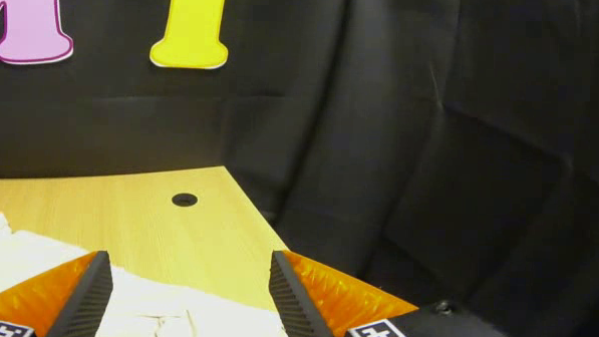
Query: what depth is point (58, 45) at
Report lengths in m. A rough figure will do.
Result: 0.43 m.
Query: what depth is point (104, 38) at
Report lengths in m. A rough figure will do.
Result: 0.48 m.
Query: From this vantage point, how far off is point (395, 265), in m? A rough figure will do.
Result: 0.75 m.
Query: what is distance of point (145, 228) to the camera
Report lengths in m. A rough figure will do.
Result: 0.54 m.
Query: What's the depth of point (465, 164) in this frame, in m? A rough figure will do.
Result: 0.63 m.
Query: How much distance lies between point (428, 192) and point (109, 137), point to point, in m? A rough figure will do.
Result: 0.73 m.
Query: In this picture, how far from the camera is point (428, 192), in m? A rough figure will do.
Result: 0.70 m.
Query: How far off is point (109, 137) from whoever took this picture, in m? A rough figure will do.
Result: 0.61 m.
